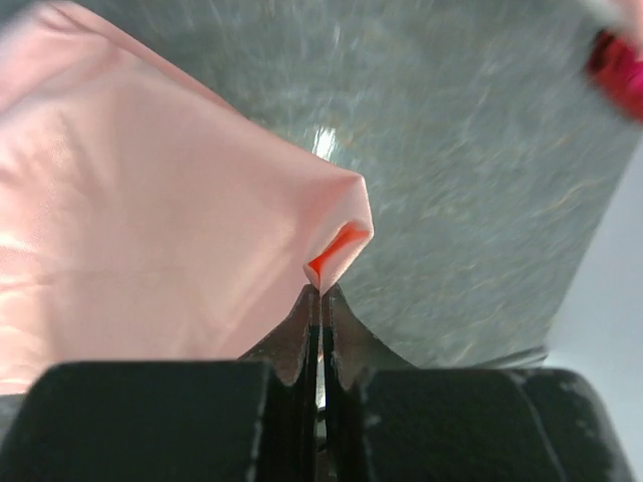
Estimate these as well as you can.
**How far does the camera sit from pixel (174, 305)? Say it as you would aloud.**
two hundred seventy-eight millimetres

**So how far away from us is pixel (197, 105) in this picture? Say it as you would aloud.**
two hundred thirty-five millimetres

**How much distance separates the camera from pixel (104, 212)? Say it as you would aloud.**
two hundred thirty-eight millimetres

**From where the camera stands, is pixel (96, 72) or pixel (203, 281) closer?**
pixel (96, 72)

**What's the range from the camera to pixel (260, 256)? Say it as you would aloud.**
two hundred eighty-two millimetres

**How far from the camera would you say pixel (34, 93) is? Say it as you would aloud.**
two hundred two millimetres

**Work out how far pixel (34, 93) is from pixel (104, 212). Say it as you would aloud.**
seventy-one millimetres

